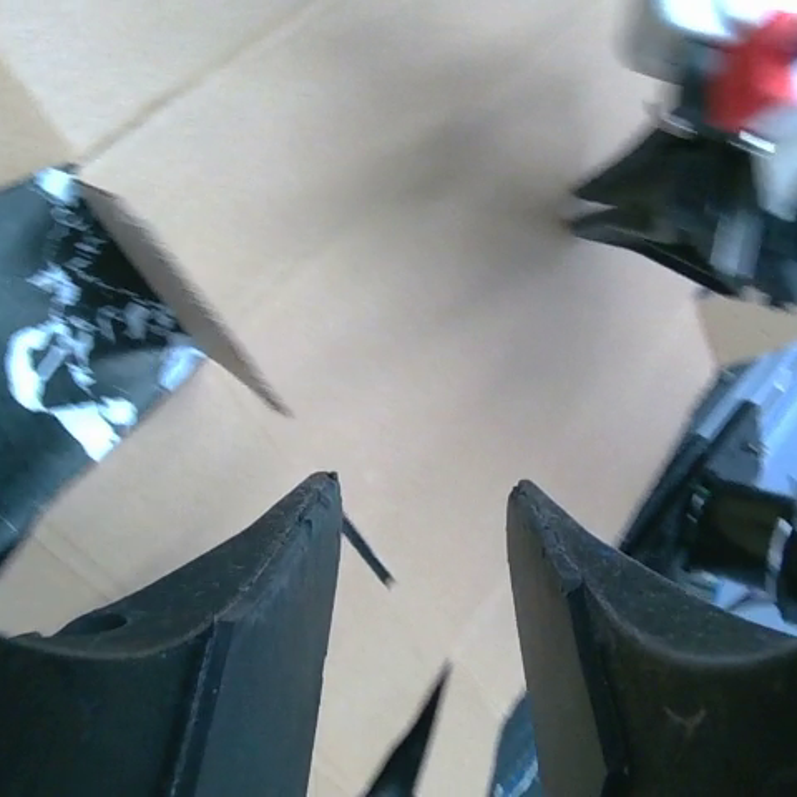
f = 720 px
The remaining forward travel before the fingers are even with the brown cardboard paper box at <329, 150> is 123 mm.
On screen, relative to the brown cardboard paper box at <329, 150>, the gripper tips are lower.
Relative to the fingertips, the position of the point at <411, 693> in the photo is lower.
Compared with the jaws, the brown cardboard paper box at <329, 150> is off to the left.
